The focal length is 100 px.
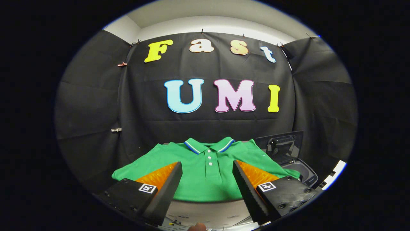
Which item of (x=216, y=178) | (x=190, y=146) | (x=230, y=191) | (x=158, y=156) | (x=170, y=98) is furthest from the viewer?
(x=170, y=98)

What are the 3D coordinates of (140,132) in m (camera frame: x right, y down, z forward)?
(-0.612, 0.138, 0.821)

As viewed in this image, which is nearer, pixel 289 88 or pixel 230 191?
pixel 230 191

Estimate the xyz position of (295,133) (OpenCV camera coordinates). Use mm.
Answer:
(506, 90, 437)

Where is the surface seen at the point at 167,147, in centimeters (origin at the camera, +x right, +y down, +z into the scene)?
(-13.3, 10.8, 32.8)

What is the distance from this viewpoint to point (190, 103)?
0.83 m

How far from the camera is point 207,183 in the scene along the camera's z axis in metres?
0.16

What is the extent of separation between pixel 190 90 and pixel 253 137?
0.74 m

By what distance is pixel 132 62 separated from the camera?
69.6 cm

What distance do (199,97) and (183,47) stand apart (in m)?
0.62

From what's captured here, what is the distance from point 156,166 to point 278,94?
1.16 meters

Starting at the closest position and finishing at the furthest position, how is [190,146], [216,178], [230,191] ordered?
[230,191], [216,178], [190,146]

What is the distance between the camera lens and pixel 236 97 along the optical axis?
2.793 ft

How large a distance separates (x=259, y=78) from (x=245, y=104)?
0.35m

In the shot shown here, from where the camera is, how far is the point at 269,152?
46.2cm

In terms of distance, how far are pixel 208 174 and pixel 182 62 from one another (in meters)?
0.94

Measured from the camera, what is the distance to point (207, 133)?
0.87 m

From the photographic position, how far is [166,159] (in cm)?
24.0

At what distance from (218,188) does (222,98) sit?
0.79 m

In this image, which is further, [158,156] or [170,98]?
[170,98]

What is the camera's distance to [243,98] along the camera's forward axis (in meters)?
0.85

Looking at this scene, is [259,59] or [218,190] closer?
[218,190]

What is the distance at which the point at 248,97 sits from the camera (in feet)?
2.81
